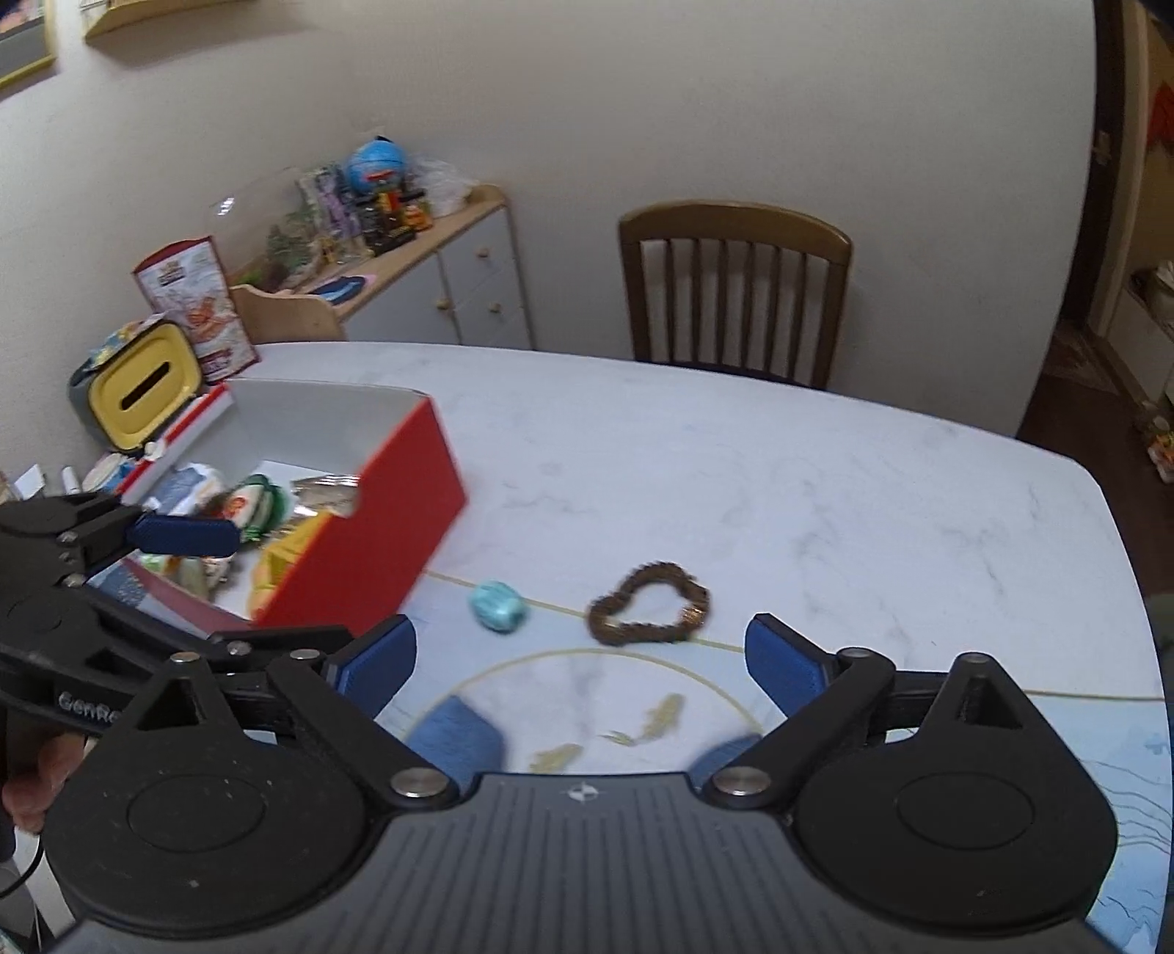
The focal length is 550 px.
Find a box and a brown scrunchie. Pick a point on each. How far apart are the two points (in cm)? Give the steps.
Box: at (356, 571), depth ≈ 32.9 cm
Brown scrunchie: at (613, 634), depth ≈ 34.2 cm
Gap across the image ≈ 16.9 cm
Depth gap = 34.2 - 32.9 = 1.3 cm
Straight-line distance = √(gap across the image² + depth gap²) = √(16.9² + 1.3²) = 16.9 cm
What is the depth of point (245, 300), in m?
0.735
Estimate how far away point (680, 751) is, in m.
0.286
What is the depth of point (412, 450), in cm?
36.9
